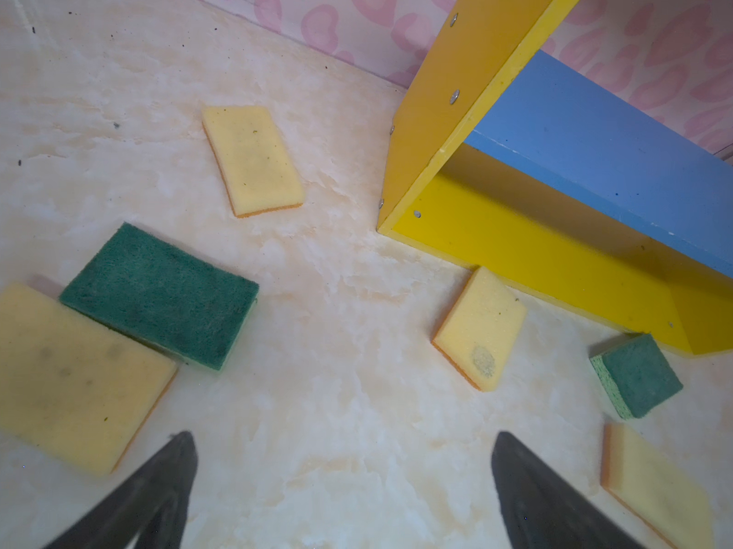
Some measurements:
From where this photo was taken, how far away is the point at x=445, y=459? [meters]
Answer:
Estimated at 0.278 m.
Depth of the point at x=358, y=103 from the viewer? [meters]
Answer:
Around 0.433 m.
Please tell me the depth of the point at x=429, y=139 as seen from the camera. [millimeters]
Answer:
The depth is 281 mm.
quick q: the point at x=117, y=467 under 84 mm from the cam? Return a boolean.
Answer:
false
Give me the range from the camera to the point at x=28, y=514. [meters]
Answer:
Around 0.160 m.
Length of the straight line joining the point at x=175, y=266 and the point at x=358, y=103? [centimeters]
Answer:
It comes to 33.1 cm.
